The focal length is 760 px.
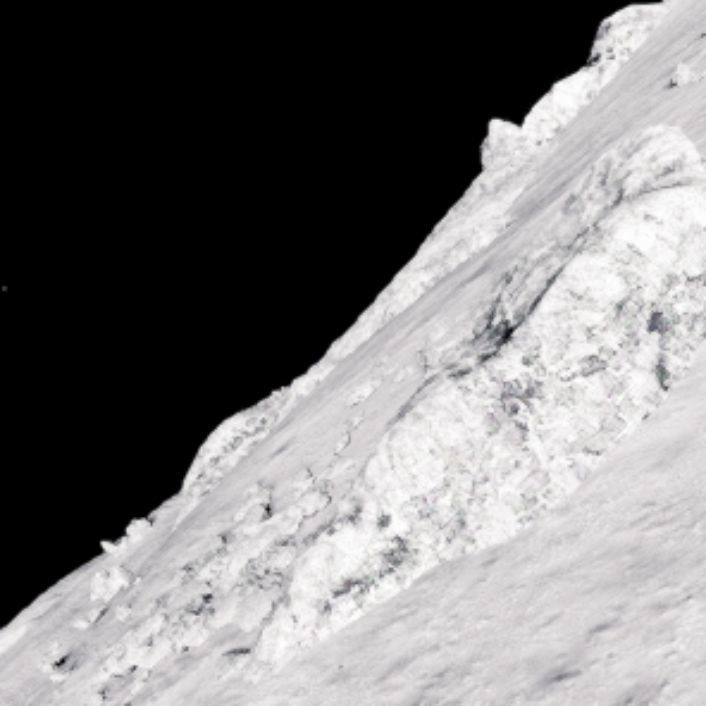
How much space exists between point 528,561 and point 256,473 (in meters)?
13.9

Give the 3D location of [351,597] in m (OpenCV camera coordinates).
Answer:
(-0.03, 4.32, 12.79)

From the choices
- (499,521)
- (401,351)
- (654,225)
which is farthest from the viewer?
(401,351)

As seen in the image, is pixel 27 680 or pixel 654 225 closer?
pixel 654 225

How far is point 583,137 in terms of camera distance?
98.9 ft

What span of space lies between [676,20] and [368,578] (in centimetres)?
3235

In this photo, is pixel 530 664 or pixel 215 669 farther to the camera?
pixel 215 669

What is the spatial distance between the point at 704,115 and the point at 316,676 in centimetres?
1851

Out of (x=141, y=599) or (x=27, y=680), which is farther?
(x=27, y=680)

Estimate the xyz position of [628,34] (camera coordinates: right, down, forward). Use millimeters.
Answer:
(12431, -13894, 38029)

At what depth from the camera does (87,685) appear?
735 inches

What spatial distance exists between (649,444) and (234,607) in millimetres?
9075

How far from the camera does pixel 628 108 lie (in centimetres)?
2858

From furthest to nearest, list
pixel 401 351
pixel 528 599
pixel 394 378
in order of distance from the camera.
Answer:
1. pixel 401 351
2. pixel 394 378
3. pixel 528 599

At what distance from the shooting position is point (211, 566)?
18.0 meters

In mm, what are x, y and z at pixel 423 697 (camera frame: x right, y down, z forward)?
(959, 4735, 9784)

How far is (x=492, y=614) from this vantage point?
10.5 m

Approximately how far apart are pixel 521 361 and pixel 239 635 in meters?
7.87

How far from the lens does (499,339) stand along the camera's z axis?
1448 centimetres

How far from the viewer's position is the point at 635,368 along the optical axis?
12.6 metres

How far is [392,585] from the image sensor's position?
12656 mm

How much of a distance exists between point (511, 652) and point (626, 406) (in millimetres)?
4802

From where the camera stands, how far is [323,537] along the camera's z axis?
13705mm
